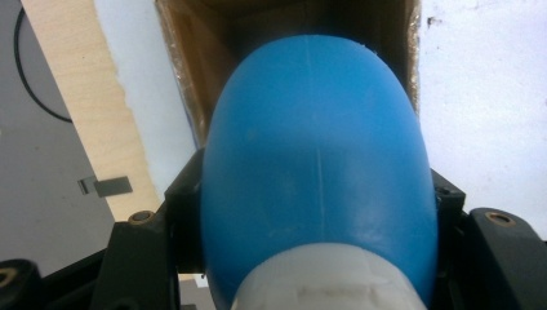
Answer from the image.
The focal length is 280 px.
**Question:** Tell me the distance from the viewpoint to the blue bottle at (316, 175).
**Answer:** 6.3 centimetres

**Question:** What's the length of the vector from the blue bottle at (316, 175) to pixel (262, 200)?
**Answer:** 1.3 centimetres

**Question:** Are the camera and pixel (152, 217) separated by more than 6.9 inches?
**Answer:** no

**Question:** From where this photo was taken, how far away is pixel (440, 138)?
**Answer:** 28.6 centimetres

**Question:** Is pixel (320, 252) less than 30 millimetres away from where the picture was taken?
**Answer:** no

